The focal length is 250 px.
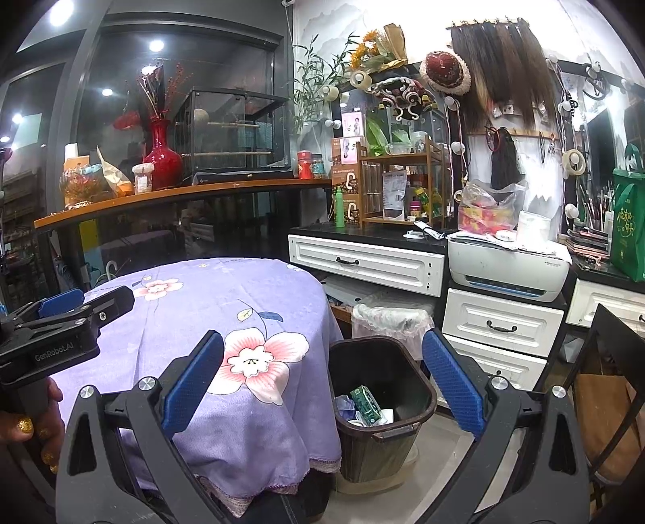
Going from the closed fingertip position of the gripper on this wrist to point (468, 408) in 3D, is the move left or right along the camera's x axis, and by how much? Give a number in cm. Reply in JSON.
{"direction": "right", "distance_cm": 5.0}

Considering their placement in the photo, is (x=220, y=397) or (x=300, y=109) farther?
(x=300, y=109)

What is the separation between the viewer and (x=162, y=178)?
97.6cm

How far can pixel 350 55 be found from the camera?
1.080 metres

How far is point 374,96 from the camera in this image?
3.759 feet

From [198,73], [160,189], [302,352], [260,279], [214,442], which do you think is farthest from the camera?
[198,73]

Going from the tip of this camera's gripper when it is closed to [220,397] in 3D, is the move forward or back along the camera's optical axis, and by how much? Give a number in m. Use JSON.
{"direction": "forward", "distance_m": 0.104}

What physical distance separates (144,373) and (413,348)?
847 millimetres

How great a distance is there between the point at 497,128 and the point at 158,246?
2.481 meters

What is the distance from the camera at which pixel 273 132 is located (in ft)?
5.080

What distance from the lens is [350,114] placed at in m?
1.194

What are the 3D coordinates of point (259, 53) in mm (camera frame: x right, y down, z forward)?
(-521, -1703, 1459)

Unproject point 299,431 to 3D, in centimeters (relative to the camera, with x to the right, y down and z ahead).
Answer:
(-3.5, 25.3, 30.2)

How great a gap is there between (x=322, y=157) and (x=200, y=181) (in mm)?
797

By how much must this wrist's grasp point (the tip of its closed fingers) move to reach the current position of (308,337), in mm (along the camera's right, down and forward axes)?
(-24, 80, 232)

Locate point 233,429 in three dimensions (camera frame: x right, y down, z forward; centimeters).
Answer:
(-9.7, 18.4, 21.0)

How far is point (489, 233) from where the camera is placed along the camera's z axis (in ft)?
2.137

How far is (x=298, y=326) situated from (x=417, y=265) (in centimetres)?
56.1

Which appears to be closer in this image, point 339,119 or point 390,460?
point 390,460

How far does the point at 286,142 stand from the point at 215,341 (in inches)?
63.51

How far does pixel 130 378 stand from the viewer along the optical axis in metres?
0.235

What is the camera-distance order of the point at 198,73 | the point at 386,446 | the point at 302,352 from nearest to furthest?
the point at 302,352 → the point at 386,446 → the point at 198,73

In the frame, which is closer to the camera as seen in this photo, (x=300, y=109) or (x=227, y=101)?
(x=227, y=101)

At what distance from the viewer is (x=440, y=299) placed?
0.788 metres

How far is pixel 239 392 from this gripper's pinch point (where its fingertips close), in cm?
19.1

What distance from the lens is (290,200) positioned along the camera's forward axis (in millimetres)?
1735

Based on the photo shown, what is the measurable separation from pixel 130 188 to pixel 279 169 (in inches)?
31.57
